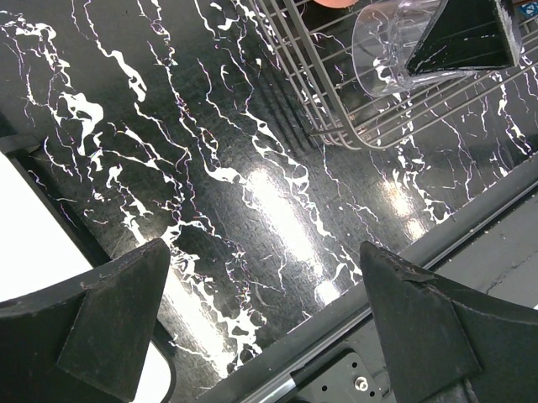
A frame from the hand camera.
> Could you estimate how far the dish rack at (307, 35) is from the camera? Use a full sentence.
The dish rack lies at roughly 223 mm from the camera.
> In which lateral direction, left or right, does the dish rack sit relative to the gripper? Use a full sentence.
In this image, the dish rack sits on the gripper's right.
